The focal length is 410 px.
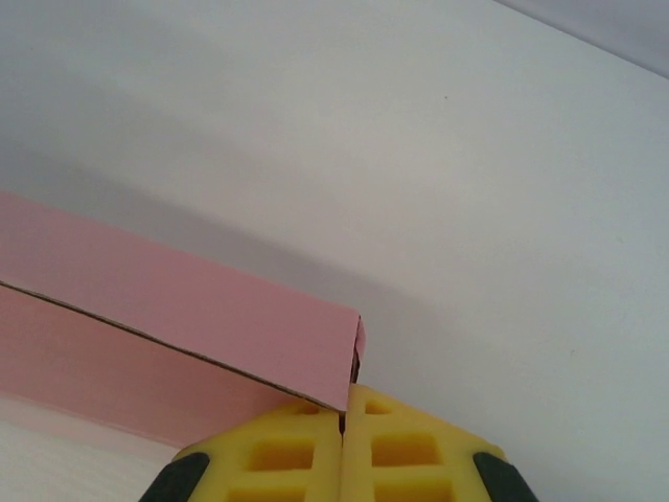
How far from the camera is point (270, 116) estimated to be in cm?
26.8

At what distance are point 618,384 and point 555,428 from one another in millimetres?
51

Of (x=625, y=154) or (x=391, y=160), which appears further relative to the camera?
(x=625, y=154)

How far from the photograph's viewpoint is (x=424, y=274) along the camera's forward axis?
233 millimetres

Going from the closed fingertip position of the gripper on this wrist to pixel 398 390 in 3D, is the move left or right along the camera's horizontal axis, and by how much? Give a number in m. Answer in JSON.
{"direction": "right", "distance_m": 0.029}

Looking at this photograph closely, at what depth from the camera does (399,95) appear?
11.96 inches

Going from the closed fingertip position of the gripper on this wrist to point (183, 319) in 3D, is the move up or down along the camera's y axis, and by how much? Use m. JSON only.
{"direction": "up", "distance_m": 0.019}

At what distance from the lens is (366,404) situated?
0.082 meters

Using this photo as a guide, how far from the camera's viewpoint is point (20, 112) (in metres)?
0.232

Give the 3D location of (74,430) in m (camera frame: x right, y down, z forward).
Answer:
(-0.099, 0.068, 0.153)

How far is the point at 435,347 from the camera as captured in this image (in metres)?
0.212

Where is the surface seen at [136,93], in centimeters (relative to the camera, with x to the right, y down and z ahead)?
(-12.6, -9.9, 25.6)

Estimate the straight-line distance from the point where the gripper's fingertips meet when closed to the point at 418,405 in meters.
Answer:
0.117

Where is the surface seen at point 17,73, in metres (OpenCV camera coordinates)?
(-0.194, -0.107, 0.245)

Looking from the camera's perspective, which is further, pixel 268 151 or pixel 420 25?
pixel 420 25

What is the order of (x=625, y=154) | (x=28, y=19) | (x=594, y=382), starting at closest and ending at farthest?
1. (x=594, y=382)
2. (x=28, y=19)
3. (x=625, y=154)

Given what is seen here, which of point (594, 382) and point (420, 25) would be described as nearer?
point (594, 382)

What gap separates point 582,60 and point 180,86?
358 millimetres

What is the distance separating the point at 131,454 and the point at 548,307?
0.735 feet

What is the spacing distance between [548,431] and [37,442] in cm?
22.5

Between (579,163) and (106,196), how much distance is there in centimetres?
32.3

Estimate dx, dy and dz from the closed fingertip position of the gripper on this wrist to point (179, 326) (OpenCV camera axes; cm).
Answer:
(-3.7, -1.8, 0.1)

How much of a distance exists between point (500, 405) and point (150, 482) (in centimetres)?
16.1

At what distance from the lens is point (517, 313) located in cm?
23.3

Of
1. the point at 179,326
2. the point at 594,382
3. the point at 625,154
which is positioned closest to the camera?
the point at 179,326

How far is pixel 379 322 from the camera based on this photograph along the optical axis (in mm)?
213

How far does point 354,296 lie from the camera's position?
21.8 cm
